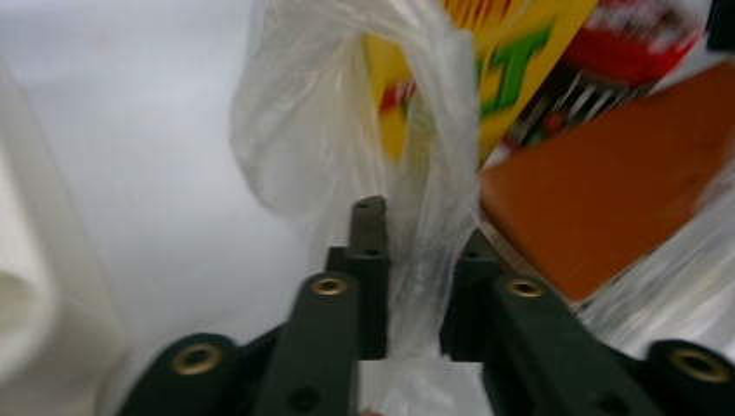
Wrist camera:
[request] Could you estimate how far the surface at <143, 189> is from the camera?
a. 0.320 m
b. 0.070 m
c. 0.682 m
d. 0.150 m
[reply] d. 0.150 m
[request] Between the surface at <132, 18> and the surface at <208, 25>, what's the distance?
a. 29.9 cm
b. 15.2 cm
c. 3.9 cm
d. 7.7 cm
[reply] c. 3.9 cm
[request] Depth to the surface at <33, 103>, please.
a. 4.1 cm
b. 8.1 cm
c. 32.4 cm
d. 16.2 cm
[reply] d. 16.2 cm
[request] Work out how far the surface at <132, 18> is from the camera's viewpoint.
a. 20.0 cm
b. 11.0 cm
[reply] a. 20.0 cm
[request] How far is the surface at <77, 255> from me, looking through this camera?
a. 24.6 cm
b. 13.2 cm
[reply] b. 13.2 cm
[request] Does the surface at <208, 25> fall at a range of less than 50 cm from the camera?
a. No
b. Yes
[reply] b. Yes
